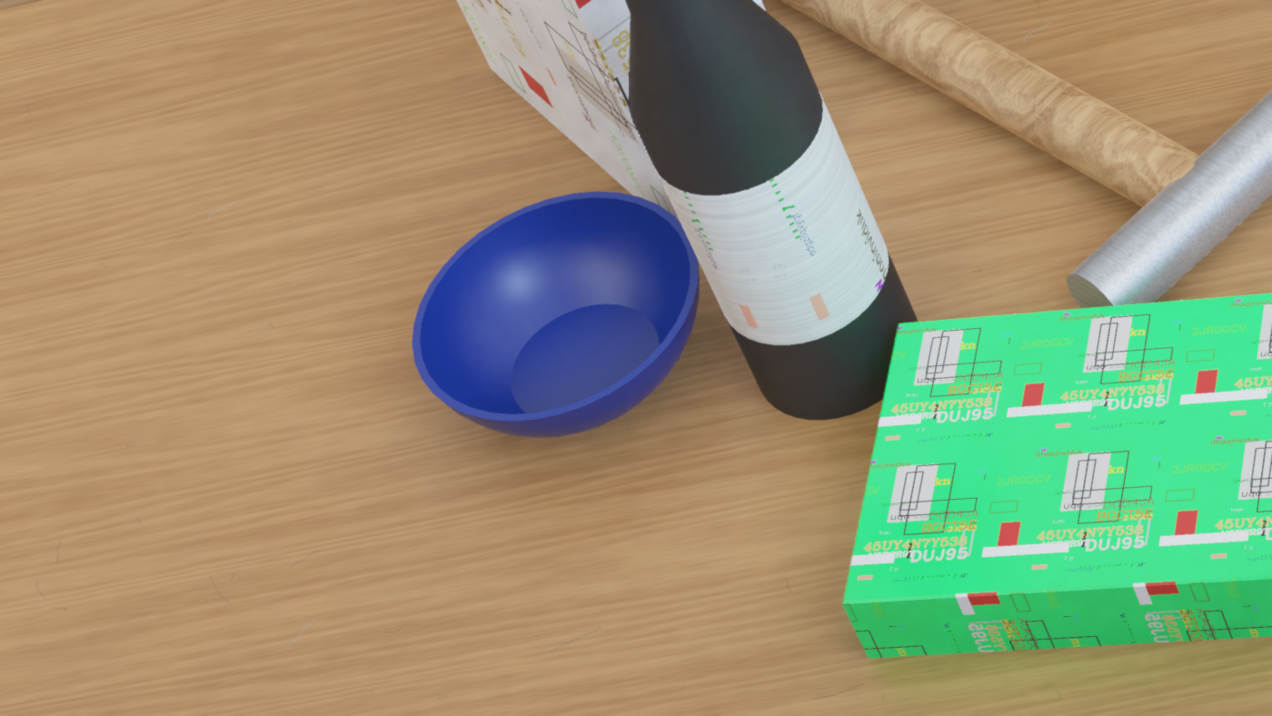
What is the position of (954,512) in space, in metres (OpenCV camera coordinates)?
(0.103, 0.050, 1.528)

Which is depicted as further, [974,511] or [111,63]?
[111,63]

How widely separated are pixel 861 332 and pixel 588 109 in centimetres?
16.1

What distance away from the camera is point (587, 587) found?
5.256ft

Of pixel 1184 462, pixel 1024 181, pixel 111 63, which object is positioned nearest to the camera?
pixel 1184 462

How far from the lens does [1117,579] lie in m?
1.486

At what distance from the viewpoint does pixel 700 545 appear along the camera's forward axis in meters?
1.597

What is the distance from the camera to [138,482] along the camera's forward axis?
5.611 feet

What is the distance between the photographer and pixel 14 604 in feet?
5.542

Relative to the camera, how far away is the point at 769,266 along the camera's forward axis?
5.122 feet

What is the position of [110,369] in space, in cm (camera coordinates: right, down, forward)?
(-19.6, 0.4, 175.6)

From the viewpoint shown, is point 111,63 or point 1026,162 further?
point 111,63

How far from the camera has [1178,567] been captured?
58.30 inches

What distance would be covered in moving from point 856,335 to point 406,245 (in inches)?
8.87

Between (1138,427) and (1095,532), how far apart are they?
0.144 feet

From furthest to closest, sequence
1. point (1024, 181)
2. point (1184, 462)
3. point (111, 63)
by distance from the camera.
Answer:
point (111, 63), point (1024, 181), point (1184, 462)

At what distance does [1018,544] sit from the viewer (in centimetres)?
150.9

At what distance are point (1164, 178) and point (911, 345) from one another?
107 millimetres

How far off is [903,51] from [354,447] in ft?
0.801

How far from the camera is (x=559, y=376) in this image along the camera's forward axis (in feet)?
5.474

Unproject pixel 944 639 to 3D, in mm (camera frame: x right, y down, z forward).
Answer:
(100, 91, 1522)

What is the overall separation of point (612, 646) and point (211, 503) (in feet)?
0.614
